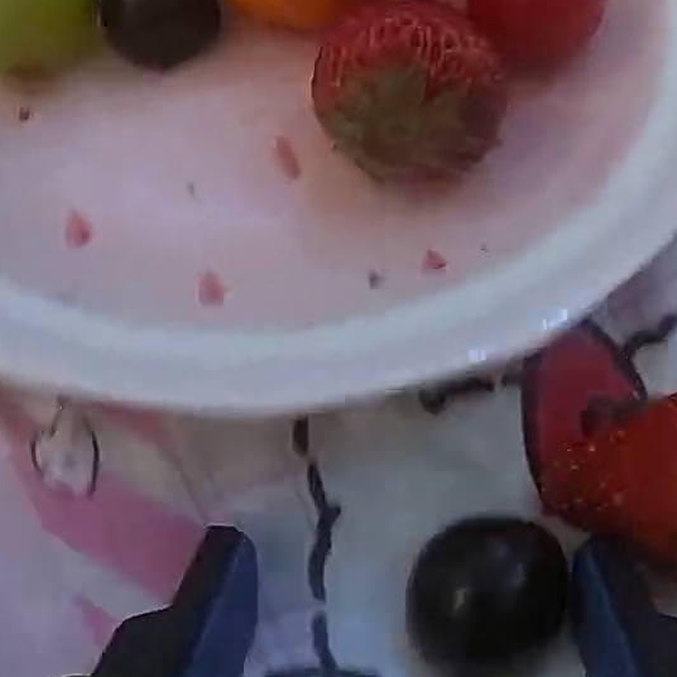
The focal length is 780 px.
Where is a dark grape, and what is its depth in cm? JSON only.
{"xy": [489, 587], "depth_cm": 10.9}
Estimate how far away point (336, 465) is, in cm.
12.4
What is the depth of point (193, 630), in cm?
8.8
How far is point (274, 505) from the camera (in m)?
0.121
